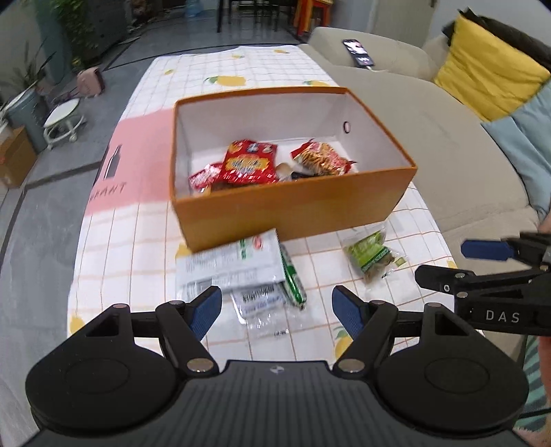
**Question:** At what distance from the camera does the tablecloth at <114, 189> appear? A rough figure will do.
**Answer:** Somewhere near 38 cm.

**Question:** Taking depth into account, what's the distance between point <138, 94> and the tablecloth at <114, 189>? A rough figure will do.
**Answer:** They're about 38 cm apart.

**Question:** Does the camera see point <211, 98> from a shorter distance than point <203, 365>? (Y/N)
**Answer:** N

**Question:** I'd like to know the distance between point <129, 320> and point <412, 94>. A rough figure will do.
**Answer:** It's about 94 cm.

**Question:** Depth estimate for point <433, 236>, please. A rough figure will do.
**Answer:** Its depth is about 37 cm.

